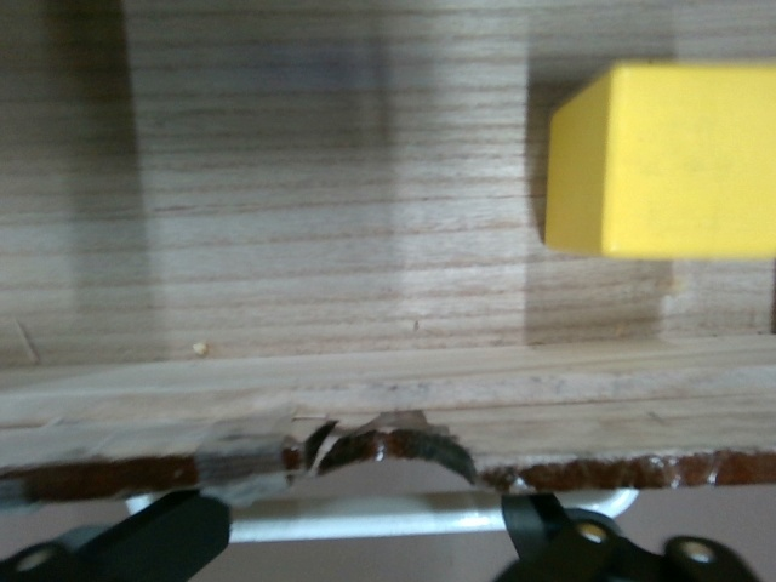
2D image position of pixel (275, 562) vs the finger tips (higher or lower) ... Lower
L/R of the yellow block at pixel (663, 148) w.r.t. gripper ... Right
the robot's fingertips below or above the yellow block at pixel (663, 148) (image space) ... Below
